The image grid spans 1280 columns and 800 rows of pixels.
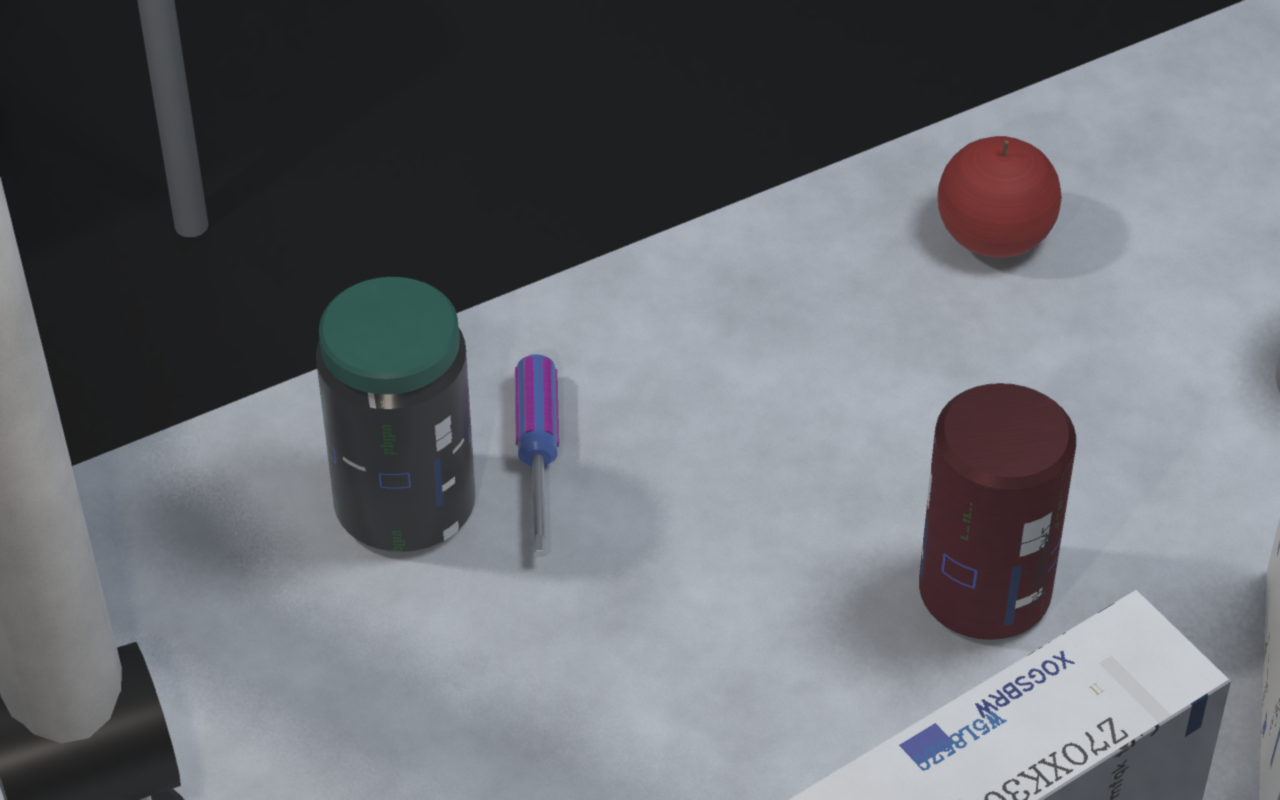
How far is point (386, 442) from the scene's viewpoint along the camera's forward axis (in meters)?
1.456

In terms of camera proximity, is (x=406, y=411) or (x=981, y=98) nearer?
(x=406, y=411)

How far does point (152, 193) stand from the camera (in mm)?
2572

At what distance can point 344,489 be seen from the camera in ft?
4.921

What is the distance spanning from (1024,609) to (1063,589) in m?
0.045

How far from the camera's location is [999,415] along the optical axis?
142.3 cm

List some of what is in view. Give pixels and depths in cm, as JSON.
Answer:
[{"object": "jar", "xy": [396, 414], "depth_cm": 144.1}, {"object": "can", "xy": [995, 510], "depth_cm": 141.1}]

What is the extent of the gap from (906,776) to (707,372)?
0.524 meters

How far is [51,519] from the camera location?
3.975 ft

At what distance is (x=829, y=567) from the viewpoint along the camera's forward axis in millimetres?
1519

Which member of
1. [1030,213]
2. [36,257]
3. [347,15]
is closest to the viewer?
[1030,213]

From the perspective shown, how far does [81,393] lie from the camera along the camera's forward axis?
2.421m

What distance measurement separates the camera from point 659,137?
261.6 cm

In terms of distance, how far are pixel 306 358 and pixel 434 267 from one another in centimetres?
14.2

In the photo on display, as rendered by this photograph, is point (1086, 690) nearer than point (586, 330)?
Yes

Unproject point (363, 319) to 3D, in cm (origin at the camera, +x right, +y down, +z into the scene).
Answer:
(-13.2, -3.8, 144.9)

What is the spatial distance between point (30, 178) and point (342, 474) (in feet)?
3.857

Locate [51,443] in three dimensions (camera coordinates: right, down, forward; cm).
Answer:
(-23.2, 1.7, 119.9)
